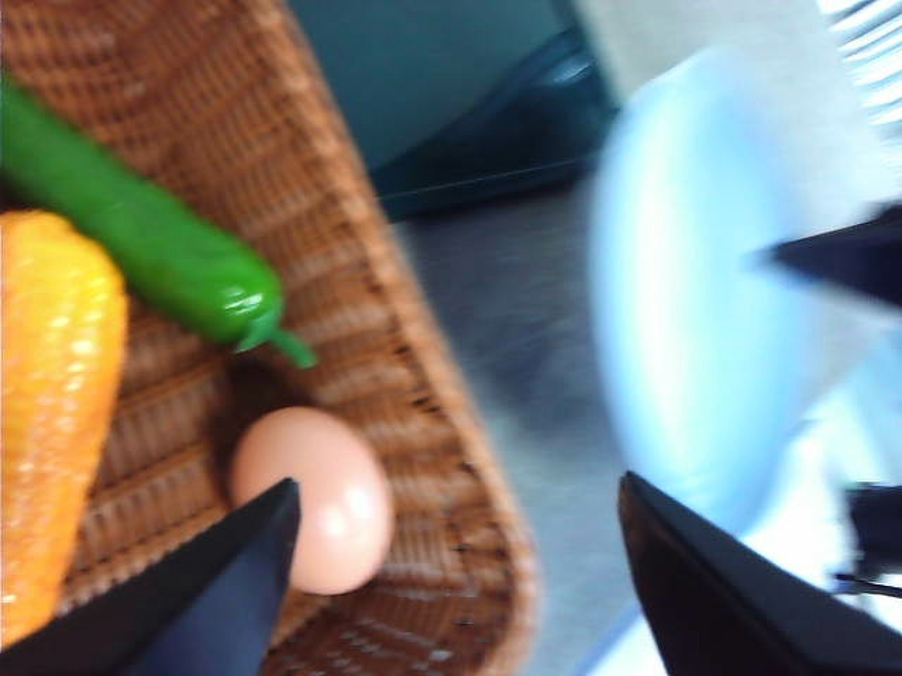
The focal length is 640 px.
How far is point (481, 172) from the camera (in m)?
0.330
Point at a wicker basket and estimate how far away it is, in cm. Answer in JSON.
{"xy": [205, 92], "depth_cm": 21.7}
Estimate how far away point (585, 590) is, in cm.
30.7
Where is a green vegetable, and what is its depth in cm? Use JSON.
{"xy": [192, 268], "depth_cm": 18.6}
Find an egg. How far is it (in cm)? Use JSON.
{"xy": [296, 442], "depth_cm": 19.6}
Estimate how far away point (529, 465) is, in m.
0.306
